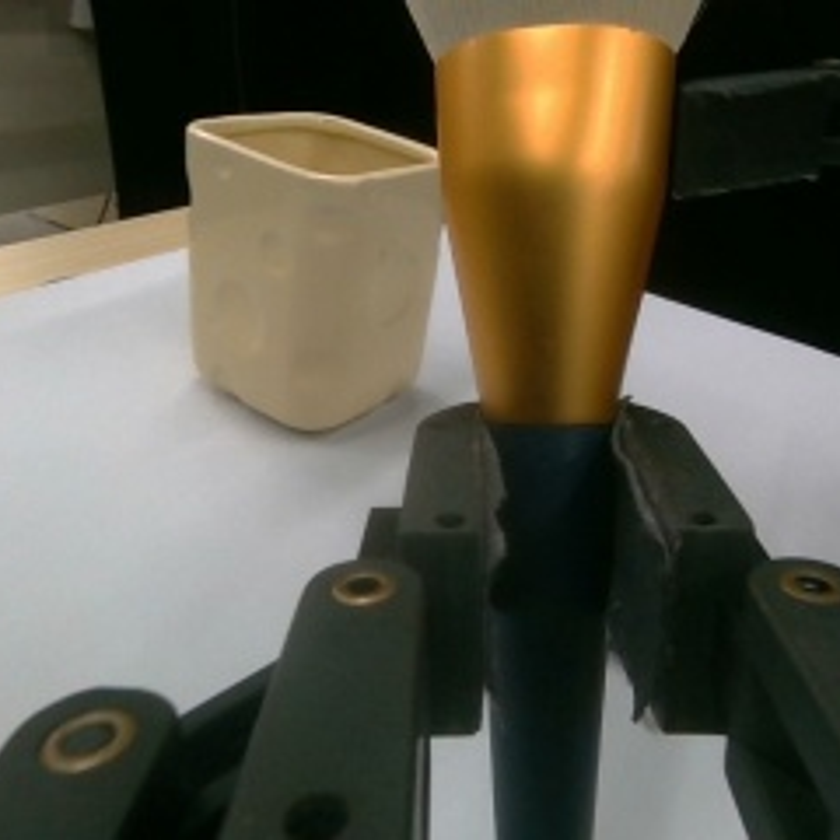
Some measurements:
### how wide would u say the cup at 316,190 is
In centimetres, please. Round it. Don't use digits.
Ten centimetres

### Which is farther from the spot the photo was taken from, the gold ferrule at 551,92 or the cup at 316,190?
The cup

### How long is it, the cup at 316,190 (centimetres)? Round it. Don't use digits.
Fourteen centimetres

